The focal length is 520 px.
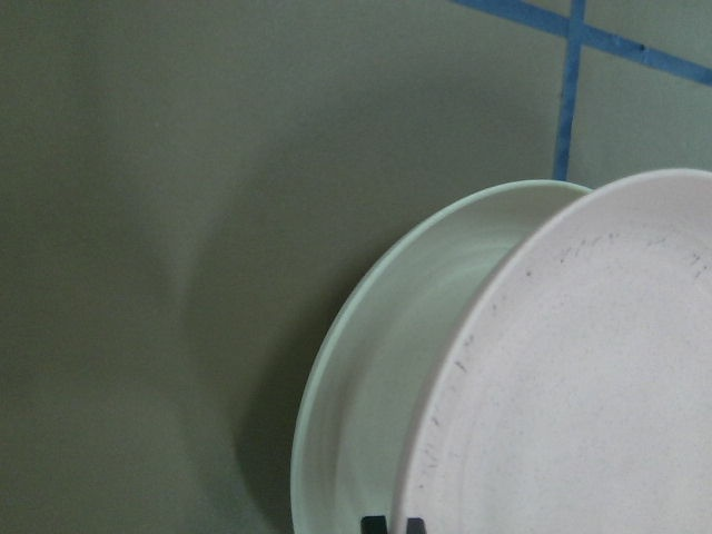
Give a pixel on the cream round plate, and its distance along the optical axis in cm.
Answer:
[367, 374], 21.6 cm

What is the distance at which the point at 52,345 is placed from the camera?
0.547 ft

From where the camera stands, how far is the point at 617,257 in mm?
192

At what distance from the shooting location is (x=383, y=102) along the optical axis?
21.0cm

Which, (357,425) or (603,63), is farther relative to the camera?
(603,63)

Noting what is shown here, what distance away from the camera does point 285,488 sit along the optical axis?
21.1 centimetres

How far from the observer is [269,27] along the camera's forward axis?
0.186m

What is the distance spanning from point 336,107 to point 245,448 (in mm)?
137

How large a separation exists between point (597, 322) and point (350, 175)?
11.1cm

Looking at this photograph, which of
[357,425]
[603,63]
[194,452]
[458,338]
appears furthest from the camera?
[603,63]

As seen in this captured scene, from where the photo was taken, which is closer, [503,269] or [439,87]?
[503,269]

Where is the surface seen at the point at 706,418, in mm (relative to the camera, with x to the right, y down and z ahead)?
(146, 62, 214)

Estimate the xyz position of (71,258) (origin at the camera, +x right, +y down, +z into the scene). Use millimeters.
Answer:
(-91, -4, 166)

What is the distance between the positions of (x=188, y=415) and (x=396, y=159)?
129 millimetres

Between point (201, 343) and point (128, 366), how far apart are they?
0.025 meters

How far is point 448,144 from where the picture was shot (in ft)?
0.744

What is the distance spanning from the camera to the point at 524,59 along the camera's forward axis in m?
0.241

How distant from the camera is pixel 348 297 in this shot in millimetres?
213
